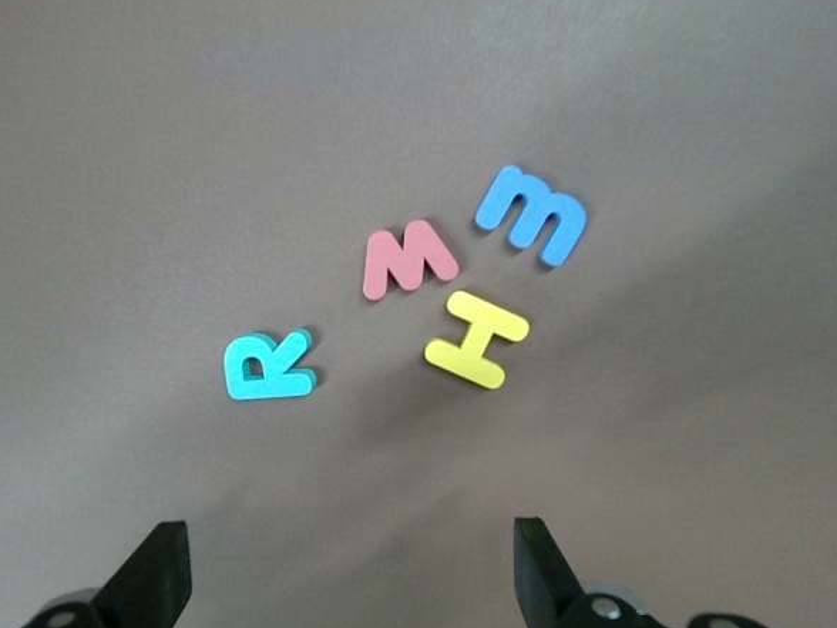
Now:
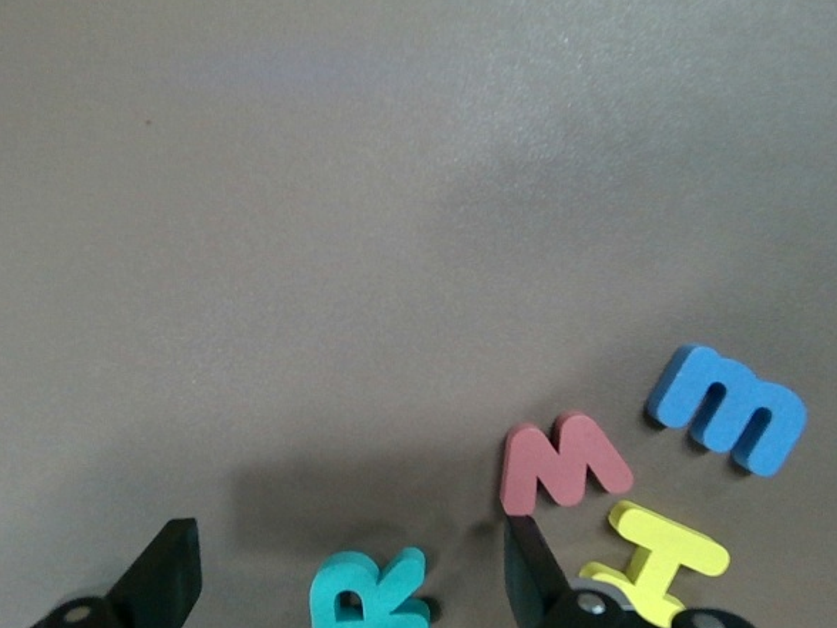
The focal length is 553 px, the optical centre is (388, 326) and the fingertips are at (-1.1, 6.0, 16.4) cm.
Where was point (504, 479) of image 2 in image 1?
[364, 272]
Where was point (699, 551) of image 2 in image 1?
[507, 323]
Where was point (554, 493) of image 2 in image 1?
[400, 280]
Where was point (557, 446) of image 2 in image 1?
[402, 244]
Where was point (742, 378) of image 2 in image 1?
[539, 189]
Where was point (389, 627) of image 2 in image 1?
[282, 383]
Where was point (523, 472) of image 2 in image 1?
[377, 264]
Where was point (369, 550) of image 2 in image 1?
[269, 331]
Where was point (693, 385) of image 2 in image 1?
[502, 196]
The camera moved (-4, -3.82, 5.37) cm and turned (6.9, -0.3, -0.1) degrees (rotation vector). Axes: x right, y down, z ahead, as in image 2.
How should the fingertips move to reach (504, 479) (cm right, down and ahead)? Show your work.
Match in image 1: (364, 272)
Lens distortion: small
Corrected for the turn = (364, 272) rotated by (-6.9, 0.3, 0.1) degrees = (367, 339)
Parallax in y = 339 - 479 = -140 px
Pixels from centre = 339 - 326 = 13 px
Depth = (focal length · move down - pixels from centre · move ahead) / parallax = (553 · (-3.82) - 13 · 5.37) / (-140) = (-2112.46 - 69.81) / (-140) = -2182.27 / (-140) = 15.6 cm
Right of the camera = (x - centre x) · depth / focal length = (504 - 388) · 15.6 / 553 = 3.3 cm
Down from the camera = (y - centre y) · depth / focal length = (479 - 326) · 15.6 / 553 = 4.3 cm
From the fingertips = (right, down, depth) - fingertips = (3.3, 4.3, 15.6) - (-1.1, 6.0, 16.4) = (4.4, -1.7, -0.8) cm
Between the fingers? maybe
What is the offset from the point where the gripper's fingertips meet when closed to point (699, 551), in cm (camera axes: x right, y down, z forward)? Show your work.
Match in image 1: (507, 323)
Lens distortion: small
Corrected for the turn = (507, 323) rotated by (-6.9, 0.3, 0.1) degrees = (511, 390)
Parallax in x = 511 - 699 = -188 px
Pixels from centre = 511 - 388 = 123 px
Depth = (focal length · move right - pixels from centre · move ahead) / parallax = (553 · (-4) - 123 · 5.37) / (-188) = (-2212 - 660.51) / (-188) = -2872.51 / (-188) = 15.3 cm
Right of the camera = (x - centre x) · depth / focal length = (699 - 388) · 15.3 / 553 = 8.6 cm
Down from the camera = (y - centre y) · depth / focal length = (551 - 326) · 15.3 / 553 = 6.2 cm
From the fingertips = (right, down, depth) - fingertips = (8.6, 6.2, 15.3) - (-1.1, 6.0, 16.4) = (9.7, 0.2, -1.1) cm
Between the fingers? no
